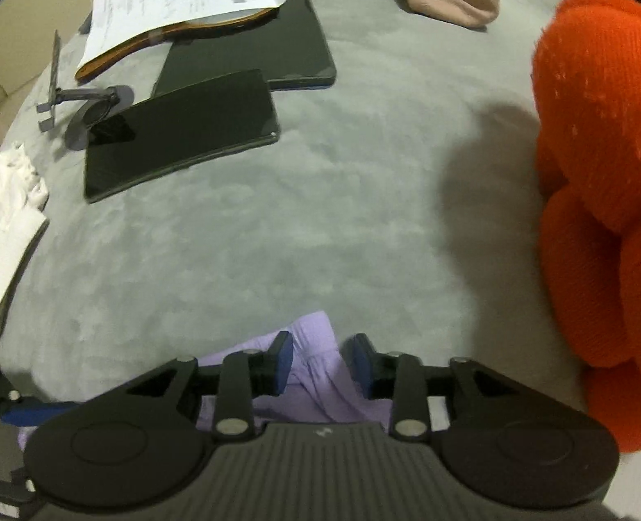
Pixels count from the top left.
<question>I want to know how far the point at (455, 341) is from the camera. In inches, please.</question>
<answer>around 7.1 in</answer>
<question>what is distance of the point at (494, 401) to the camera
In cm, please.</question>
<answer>around 6.1 cm</answer>
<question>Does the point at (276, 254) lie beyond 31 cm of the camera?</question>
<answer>no</answer>
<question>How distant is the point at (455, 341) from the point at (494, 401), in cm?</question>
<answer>around 12.9 cm</answer>
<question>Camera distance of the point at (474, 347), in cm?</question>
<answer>around 18.0 cm</answer>
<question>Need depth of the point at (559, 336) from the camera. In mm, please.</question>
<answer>around 188 mm</answer>
